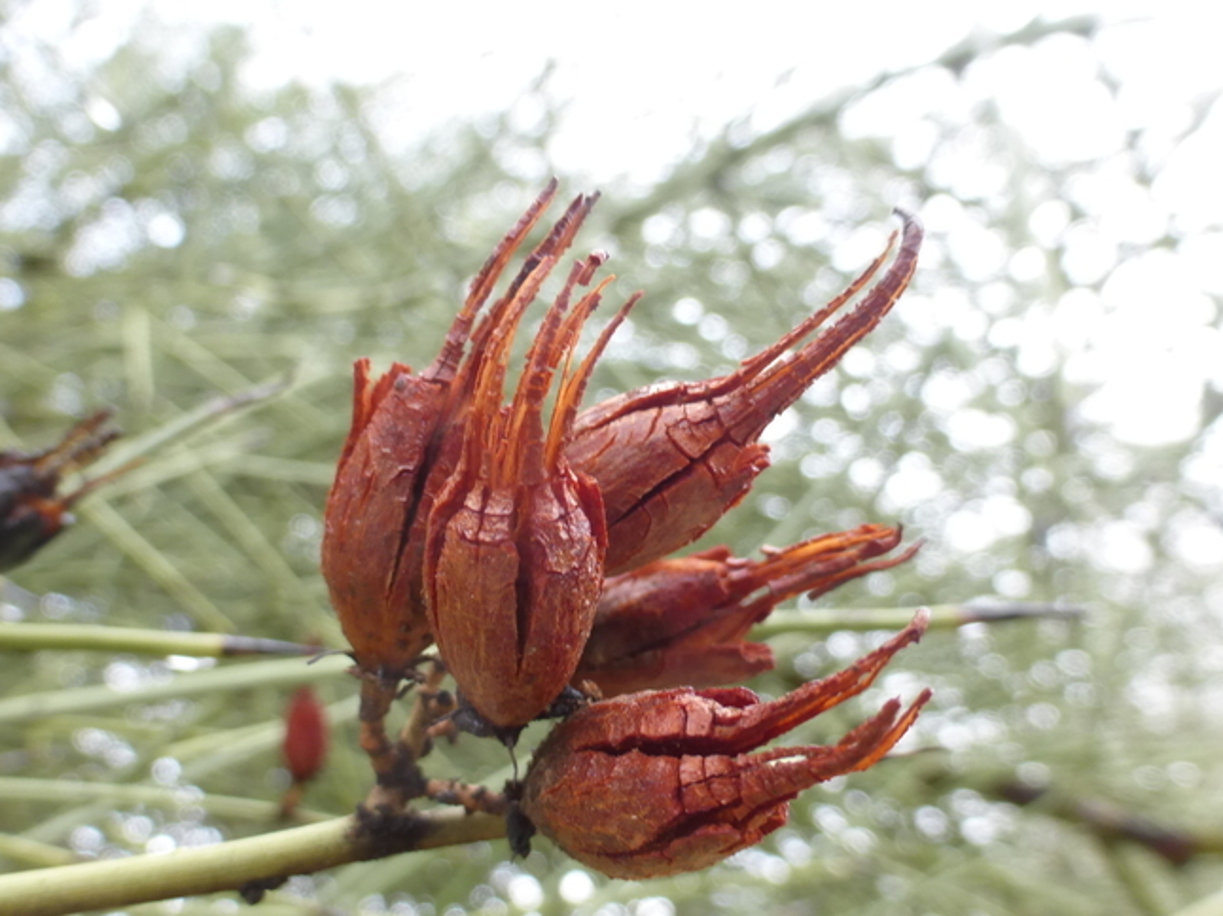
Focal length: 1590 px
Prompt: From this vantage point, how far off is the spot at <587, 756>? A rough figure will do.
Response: 3 in

